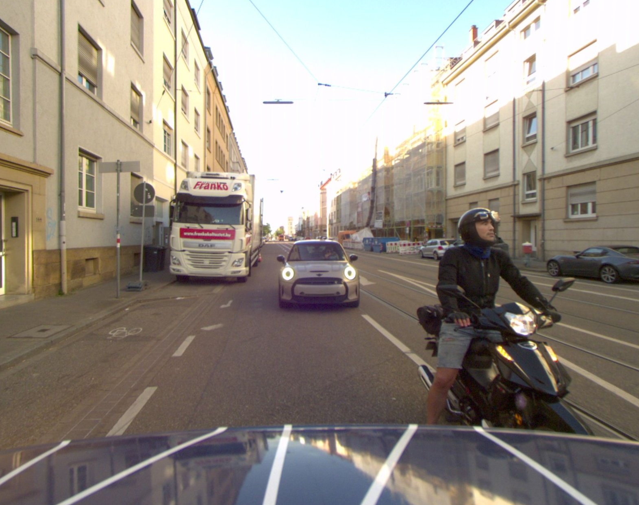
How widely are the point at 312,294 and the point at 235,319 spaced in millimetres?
1675

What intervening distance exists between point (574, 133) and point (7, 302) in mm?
23659

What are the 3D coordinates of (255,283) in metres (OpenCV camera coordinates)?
(-2.35, 1.10, 13.17)

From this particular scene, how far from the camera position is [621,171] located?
54.8ft

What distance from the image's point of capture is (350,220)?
61.3m

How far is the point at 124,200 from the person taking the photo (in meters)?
12.5

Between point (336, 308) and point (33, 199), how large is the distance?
696cm

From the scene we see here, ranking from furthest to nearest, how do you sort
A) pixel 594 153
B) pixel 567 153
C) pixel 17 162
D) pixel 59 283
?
pixel 567 153
pixel 594 153
pixel 59 283
pixel 17 162

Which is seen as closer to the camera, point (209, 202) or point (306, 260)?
point (306, 260)

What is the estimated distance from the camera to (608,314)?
827 cm

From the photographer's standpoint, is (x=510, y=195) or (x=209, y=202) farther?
(x=510, y=195)

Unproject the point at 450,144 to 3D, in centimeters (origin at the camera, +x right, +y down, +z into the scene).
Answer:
(1065, -894, 3127)

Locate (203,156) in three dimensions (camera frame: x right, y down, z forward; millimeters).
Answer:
(-9014, -7372, 27553)

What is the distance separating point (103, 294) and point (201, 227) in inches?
130

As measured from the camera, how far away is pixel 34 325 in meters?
6.17

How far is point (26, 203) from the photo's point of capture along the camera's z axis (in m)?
7.33

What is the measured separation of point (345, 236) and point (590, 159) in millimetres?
34781

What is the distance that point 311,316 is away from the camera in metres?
7.69

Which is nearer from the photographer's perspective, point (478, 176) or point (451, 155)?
point (478, 176)

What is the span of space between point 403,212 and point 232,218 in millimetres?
27977

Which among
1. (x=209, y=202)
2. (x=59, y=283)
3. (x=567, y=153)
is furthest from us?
(x=567, y=153)

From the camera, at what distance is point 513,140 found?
2357 centimetres

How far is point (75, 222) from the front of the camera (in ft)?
30.4
